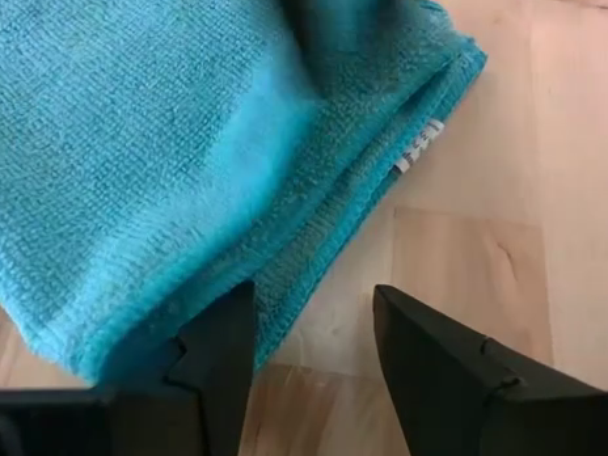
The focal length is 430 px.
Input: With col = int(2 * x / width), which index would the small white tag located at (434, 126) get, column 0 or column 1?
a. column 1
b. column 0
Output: a
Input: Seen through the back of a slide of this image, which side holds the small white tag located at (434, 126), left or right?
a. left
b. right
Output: a
